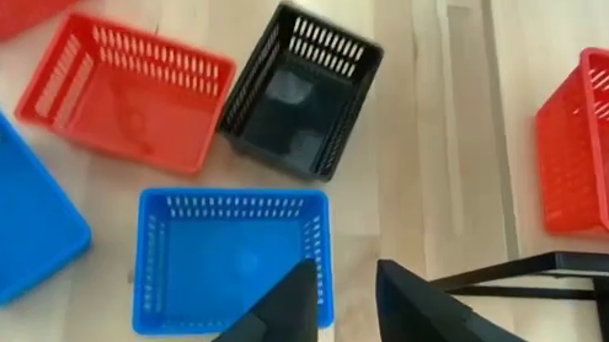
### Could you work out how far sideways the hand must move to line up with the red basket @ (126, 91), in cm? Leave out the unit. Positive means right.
-18.8

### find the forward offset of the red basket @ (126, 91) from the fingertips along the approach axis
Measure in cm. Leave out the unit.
32.3

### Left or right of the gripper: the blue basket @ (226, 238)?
left

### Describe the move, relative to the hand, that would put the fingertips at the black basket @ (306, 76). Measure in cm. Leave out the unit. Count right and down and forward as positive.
-0.6, -4.9, 37.3

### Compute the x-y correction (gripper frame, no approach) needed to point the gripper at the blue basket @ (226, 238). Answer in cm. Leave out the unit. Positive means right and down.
-8.2, 9.3

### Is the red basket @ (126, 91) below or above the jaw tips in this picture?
above

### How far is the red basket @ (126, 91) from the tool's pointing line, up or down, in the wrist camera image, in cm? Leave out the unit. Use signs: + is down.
-3.6

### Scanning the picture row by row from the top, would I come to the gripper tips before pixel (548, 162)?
no

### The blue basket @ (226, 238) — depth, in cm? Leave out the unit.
37.8

